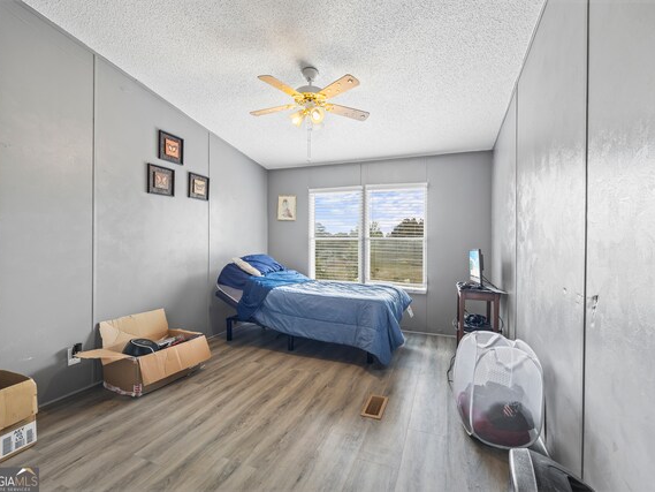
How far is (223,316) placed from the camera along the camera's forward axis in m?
4.27

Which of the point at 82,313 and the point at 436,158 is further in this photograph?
the point at 436,158

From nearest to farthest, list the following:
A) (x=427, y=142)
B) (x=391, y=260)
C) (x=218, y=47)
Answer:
(x=218, y=47)
(x=427, y=142)
(x=391, y=260)

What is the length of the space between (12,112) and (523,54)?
376 centimetres

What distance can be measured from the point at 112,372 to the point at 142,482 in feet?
4.16

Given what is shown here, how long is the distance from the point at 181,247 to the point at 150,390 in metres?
1.63

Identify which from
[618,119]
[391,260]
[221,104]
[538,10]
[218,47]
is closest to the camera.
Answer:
[618,119]

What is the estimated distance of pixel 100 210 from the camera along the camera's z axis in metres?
2.70

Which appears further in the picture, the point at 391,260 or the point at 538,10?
the point at 391,260

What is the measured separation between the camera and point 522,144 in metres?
2.33

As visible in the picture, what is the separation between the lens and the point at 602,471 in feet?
3.54

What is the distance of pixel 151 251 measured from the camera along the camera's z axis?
3.20 meters

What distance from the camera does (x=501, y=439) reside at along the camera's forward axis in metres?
1.77

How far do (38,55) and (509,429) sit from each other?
165 inches

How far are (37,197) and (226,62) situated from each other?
1.80 meters

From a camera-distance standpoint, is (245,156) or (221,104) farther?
(245,156)

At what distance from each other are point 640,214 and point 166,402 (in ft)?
9.98

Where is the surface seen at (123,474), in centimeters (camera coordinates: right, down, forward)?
(-113, 127, 165)

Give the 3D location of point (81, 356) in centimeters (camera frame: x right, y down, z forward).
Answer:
(-193, 87, 233)

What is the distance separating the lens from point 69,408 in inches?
90.5

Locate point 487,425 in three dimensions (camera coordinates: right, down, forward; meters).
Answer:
(1.00, 1.12, 1.80)

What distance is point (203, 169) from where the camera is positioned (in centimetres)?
389

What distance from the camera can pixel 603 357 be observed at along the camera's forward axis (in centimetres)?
107
